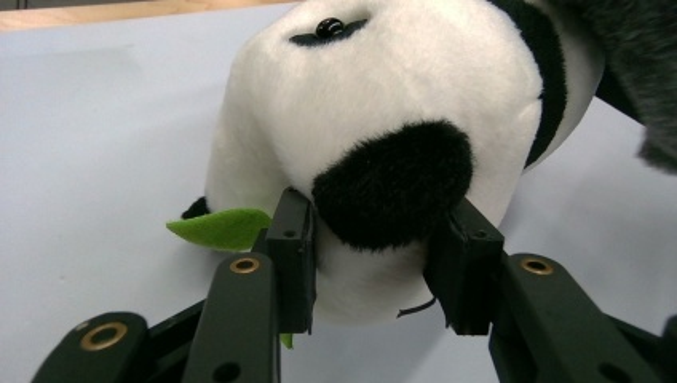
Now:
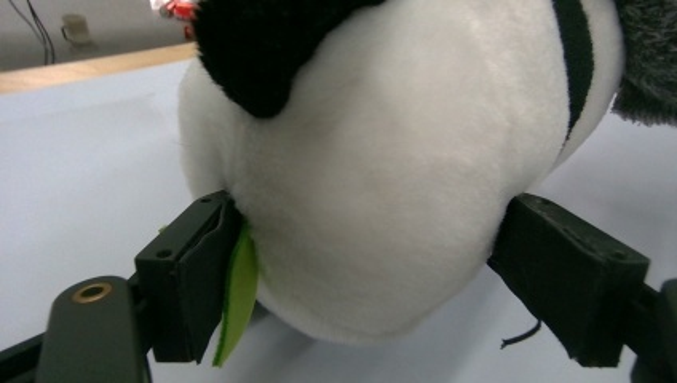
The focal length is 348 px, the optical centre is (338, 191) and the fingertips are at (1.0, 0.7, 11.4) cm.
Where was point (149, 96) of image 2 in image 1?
[128, 47]
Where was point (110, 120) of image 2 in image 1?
[91, 67]
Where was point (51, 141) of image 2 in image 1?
[34, 81]
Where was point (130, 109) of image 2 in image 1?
[109, 58]
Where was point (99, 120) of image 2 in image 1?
[80, 66]
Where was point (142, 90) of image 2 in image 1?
[121, 40]
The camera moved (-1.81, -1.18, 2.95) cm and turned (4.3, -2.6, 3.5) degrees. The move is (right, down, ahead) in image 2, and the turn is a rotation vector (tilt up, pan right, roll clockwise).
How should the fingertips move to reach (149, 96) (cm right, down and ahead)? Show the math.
Match in image 1: (128, 47)
Lens distortion: small
With the camera's turn undone = (128, 47) rotated by (-4.3, 2.6, -3.5) degrees = (147, 92)
Shift in y = 92 - 96 = -4 px, too small to triangulate
Depth by eye ~ 23.8 cm
Right of the camera ~ -13.1 cm
Down from the camera ~ -6.6 cm
Offset = (right, down, depth) - fingertips = (-13.1, -6.6, 23.8) - (1.0, 0.7, 11.4) = (-14.1, -7.3, 12.4) cm
Between the fingers? no
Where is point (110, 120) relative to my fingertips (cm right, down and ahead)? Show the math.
Match in image 1: (91, 67)
Lens distortion: small
With the camera's turn undone = (91, 67) rotated by (-4.3, 2.6, -3.5) degrees = (113, 113)
Shift in y = 113 - 120 = -7 px, too small to triangulate
Depth by eye ~ 21.3 cm
Right of the camera ~ -14.1 cm
Down from the camera ~ -4.4 cm
Offset = (right, down, depth) - fingertips = (-14.1, -4.4, 21.3) - (1.0, 0.7, 11.4) = (-15.1, -5.1, 9.9) cm
Between the fingers? no
